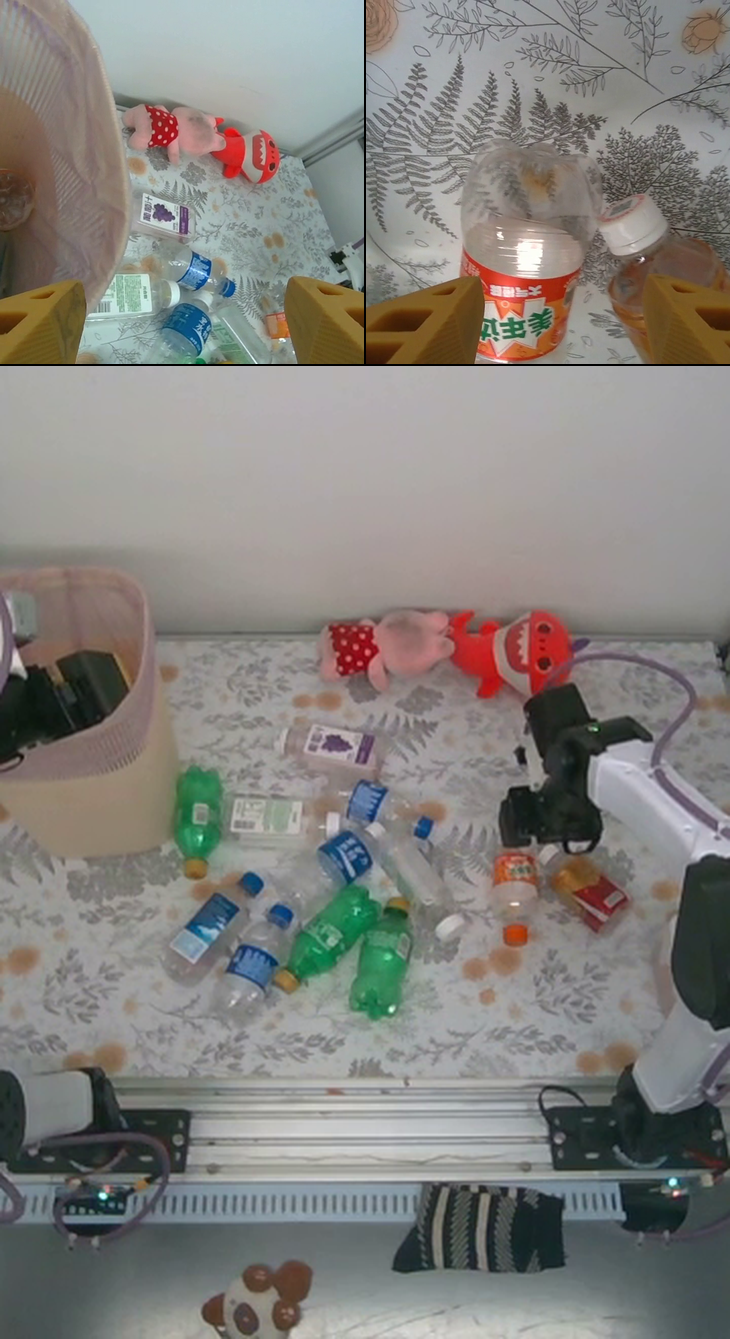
> What about the white cap @ [634, 224], within 0.07 m of the jaw tips? True or false?
True
